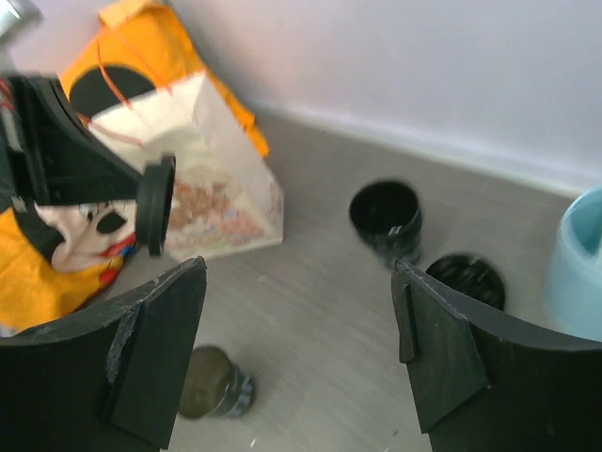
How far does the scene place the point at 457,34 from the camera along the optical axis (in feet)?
1.524

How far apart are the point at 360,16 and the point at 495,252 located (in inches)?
15.22

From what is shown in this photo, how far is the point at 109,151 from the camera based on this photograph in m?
0.314

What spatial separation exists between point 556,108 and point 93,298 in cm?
85.3

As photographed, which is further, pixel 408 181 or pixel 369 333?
pixel 408 181

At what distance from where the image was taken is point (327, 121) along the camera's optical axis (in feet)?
2.554

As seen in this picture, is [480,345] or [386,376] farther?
[386,376]

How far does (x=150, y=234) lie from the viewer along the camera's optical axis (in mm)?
281

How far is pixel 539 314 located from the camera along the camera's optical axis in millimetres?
434

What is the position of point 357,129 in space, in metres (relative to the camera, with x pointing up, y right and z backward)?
(0.191, 0.111, -0.734)

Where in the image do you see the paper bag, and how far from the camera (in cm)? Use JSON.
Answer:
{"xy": [221, 188], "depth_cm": 53.7}

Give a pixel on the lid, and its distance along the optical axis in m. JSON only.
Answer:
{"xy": [155, 206], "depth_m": 0.273}

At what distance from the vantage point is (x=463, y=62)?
0.491 metres

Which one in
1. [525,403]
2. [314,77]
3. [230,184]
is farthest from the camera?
[314,77]

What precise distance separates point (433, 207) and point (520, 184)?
0.416ft

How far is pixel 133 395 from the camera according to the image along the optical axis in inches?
3.50

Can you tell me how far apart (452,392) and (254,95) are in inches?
36.57

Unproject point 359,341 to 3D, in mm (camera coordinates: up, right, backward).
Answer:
(-156, 78, -498)

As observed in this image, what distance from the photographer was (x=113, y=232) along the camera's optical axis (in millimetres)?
723
